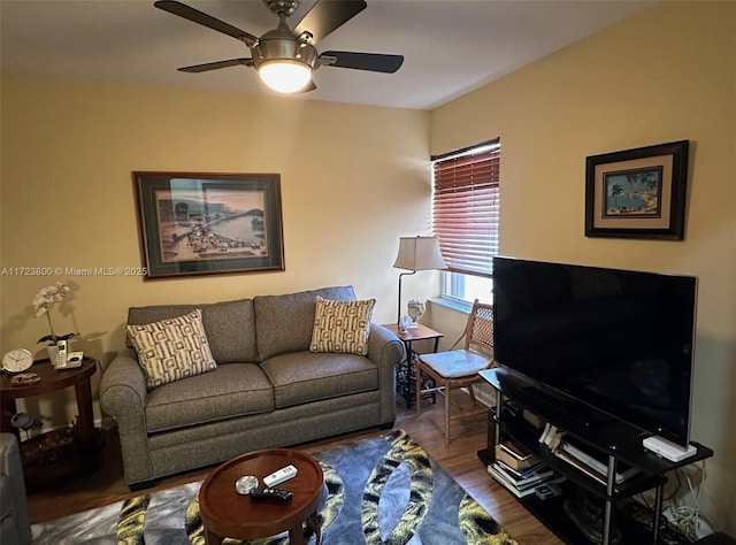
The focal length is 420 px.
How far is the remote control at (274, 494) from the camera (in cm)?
173.7
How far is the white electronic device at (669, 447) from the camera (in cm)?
166.5
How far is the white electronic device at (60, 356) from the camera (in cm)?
262.1
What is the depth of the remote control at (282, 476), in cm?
187.1
